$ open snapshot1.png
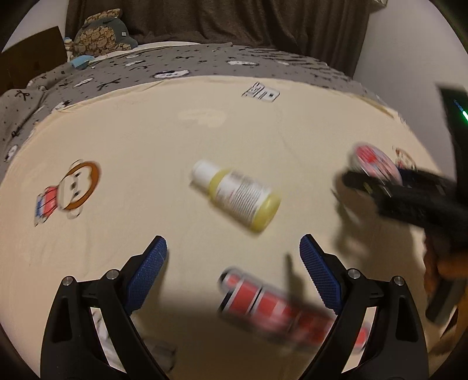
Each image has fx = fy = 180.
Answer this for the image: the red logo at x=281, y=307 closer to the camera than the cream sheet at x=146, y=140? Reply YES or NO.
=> YES
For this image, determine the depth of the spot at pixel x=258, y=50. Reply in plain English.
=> Depth: 73.3 cm.
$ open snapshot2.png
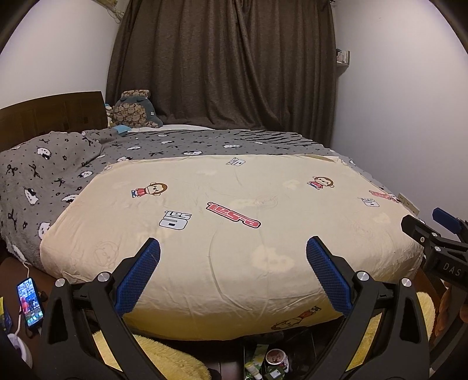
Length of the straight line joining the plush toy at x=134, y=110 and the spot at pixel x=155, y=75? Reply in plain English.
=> Roughly 42.4 cm.
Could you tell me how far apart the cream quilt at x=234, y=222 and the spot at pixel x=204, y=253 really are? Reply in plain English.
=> My estimate is 11.2 cm.
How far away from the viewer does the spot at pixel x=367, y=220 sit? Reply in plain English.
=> The camera is 38.9 cm from the spot at pixel x=367, y=220.
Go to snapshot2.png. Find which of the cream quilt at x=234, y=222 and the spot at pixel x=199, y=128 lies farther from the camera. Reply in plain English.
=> The spot at pixel x=199, y=128, it's more distant.
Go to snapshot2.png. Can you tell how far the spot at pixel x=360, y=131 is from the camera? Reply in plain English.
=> It's about 144.9 cm away.
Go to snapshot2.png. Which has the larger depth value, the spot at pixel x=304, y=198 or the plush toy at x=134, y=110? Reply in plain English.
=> The plush toy at x=134, y=110 lies farther out.
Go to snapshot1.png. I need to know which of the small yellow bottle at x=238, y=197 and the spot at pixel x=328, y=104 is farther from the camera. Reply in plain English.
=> The spot at pixel x=328, y=104 is the more distant one.
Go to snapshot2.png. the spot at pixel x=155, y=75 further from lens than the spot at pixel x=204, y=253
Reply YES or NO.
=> YES
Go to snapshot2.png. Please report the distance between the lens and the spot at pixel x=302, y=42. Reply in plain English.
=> Its depth is about 134.7 cm.
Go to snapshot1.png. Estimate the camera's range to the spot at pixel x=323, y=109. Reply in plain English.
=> Roughly 30.5 cm.
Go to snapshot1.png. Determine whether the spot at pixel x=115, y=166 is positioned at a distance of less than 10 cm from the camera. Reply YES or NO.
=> NO
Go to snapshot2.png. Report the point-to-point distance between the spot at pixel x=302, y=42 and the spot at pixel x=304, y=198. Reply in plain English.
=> roughly 187.7 cm
